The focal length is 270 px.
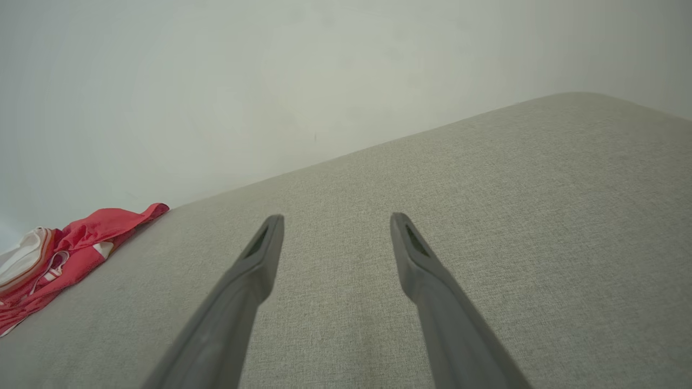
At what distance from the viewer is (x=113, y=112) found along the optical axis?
0.637 meters

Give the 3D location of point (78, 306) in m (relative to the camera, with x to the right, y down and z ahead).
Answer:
(-0.367, 0.155, 0.346)

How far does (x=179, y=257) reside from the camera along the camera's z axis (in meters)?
0.348

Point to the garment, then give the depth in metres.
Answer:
(85, 243), 0.421 metres

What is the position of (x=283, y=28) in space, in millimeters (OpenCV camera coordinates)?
(-125, -339, 537)

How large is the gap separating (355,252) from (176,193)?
70.0 cm

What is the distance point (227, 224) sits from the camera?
381 millimetres

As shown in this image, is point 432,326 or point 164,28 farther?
point 164,28

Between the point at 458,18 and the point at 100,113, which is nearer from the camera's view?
the point at 458,18

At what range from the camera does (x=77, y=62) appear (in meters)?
0.580

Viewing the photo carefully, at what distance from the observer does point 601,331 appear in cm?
14.8

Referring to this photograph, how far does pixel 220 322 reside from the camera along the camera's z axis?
64 millimetres

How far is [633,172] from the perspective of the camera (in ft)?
0.756

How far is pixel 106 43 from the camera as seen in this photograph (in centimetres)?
55.9

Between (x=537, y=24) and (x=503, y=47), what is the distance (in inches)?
2.92

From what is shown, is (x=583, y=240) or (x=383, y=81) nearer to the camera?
(x=583, y=240)

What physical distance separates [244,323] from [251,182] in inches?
27.30

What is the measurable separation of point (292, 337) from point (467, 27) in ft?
2.048
